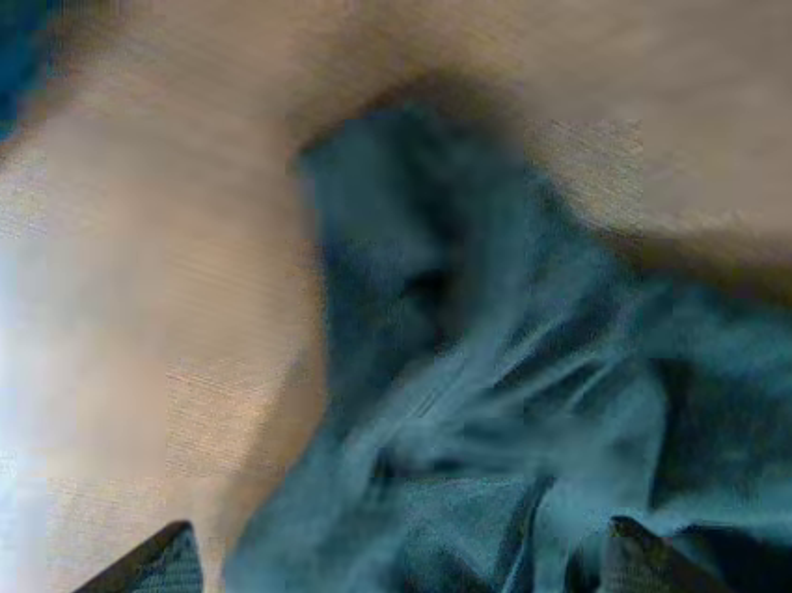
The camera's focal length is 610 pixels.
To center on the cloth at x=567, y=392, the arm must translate right.
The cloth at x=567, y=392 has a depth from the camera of 185 millimeters.
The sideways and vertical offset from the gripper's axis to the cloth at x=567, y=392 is 49 millimeters to the right and 24 millimeters down.
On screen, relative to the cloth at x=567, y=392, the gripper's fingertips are lower.
